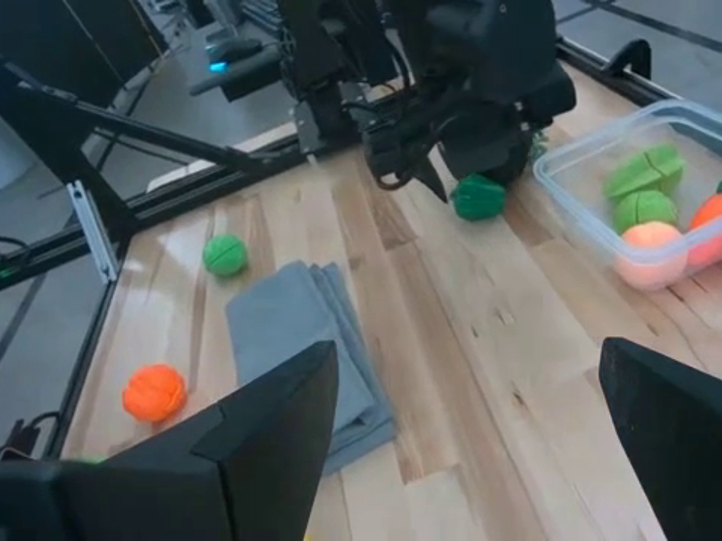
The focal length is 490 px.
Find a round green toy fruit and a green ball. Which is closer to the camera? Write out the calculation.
Round green toy fruit: pixel (644, 208), depth ≈ 42.2 cm
Green ball: pixel (223, 254), depth ≈ 57.7 cm
Comparison: 42.2 < 57.7
Closer to the camera: round green toy fruit
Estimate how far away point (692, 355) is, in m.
0.356
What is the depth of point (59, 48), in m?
3.711
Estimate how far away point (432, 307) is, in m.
0.464
